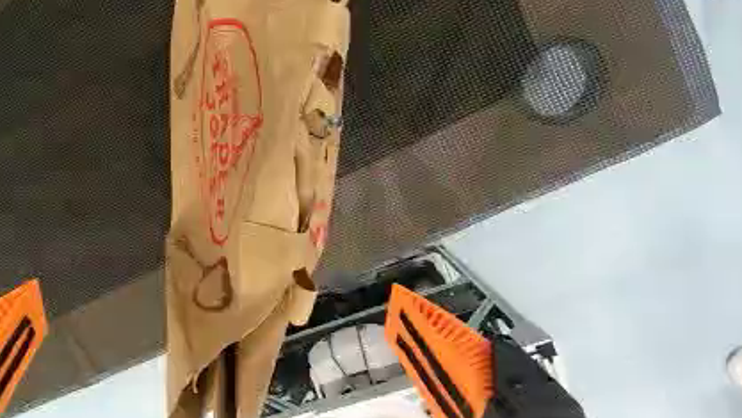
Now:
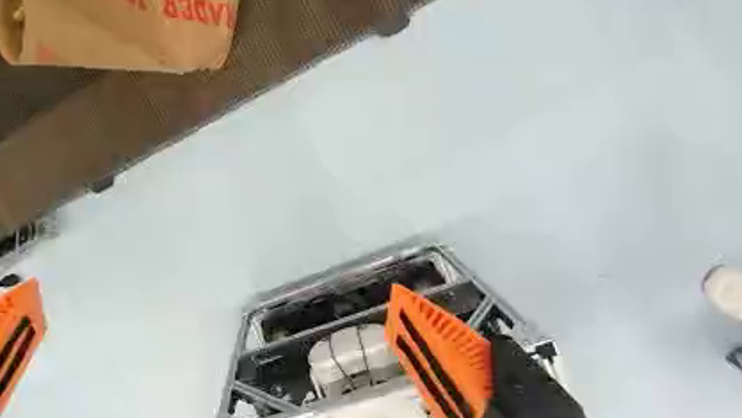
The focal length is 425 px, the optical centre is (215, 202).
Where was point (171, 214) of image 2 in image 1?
hidden
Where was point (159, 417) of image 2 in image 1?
out of view
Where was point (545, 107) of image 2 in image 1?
[578, 198]
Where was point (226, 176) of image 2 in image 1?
hidden
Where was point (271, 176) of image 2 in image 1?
hidden
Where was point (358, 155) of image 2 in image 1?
hidden
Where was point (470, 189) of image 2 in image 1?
[504, 273]
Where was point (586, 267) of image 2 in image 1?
[616, 348]
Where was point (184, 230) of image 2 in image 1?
hidden
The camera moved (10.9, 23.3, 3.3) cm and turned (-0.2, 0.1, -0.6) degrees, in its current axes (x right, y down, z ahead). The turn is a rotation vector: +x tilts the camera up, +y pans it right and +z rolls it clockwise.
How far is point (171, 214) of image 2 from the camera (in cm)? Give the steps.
Match in image 1: hidden, so can't triangulate
Depth ~ 126.1 cm
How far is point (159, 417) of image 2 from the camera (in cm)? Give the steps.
Match in image 1: out of view, so can't triangulate
Depth ~ 142.0 cm
